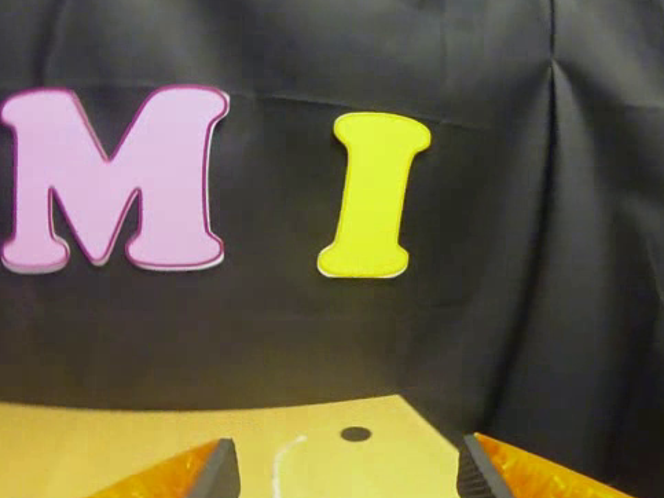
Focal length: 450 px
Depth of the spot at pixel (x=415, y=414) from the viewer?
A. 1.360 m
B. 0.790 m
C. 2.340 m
B.
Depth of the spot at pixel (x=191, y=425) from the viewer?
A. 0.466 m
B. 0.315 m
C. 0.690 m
C.
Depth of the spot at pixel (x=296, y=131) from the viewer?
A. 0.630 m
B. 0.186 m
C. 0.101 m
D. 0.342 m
A.
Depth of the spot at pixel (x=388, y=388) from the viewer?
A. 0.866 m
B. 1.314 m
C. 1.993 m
A.
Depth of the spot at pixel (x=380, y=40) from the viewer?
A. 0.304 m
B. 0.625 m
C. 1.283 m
B.
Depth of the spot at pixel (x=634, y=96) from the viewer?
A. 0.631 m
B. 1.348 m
A.
